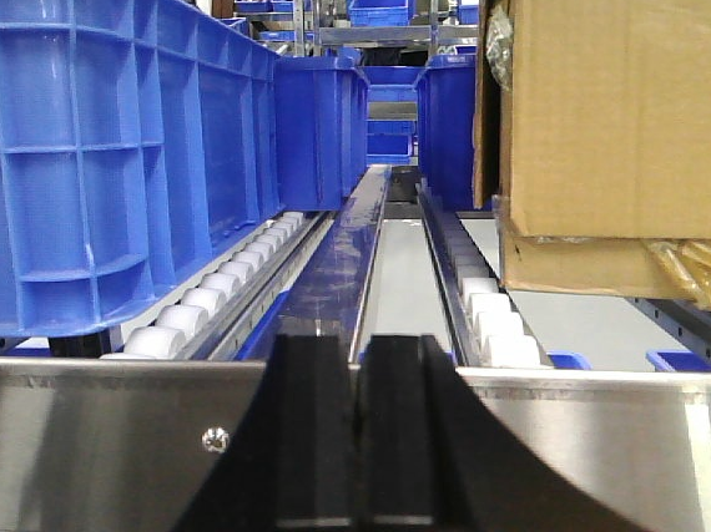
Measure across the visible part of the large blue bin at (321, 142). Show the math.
True size ~ 16.6 cm
Edges: (321, 57), (321, 208)
Apparent size = 208 - 57 = 151 px
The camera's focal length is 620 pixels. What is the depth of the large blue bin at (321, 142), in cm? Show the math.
Depth = focal length * true size / apparent size = 620 * 16.6 / 151 = 68.2 cm
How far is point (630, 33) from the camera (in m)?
0.334
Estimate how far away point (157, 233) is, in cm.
32.2
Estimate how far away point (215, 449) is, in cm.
22.4
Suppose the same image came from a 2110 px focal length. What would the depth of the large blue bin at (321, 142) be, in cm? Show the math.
Depth = focal length * true size / apparent size = 2110 * 16.6 / 151 = 232.0 cm
